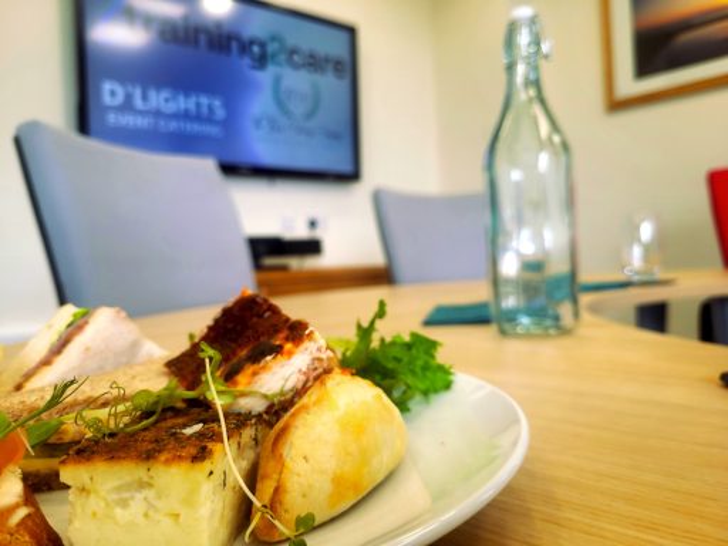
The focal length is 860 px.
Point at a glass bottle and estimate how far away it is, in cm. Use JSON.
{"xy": [531, 196], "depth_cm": 79.0}
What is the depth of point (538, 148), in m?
0.782
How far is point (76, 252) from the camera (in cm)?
105.1
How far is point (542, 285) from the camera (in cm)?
78.0
